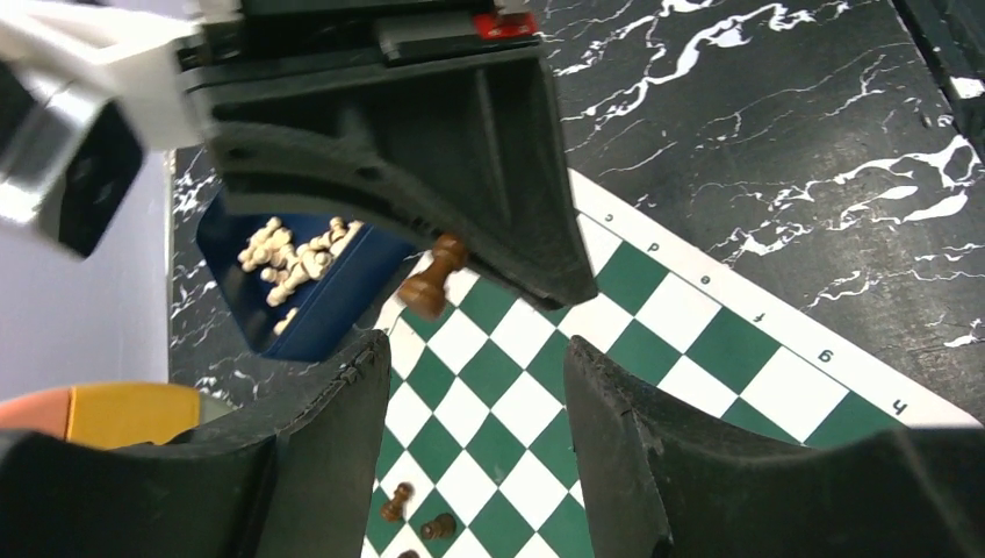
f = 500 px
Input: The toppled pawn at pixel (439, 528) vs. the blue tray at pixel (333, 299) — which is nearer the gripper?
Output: The toppled pawn
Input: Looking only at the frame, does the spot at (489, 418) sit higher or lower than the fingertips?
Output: Lower
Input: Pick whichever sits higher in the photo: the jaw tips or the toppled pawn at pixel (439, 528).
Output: The jaw tips
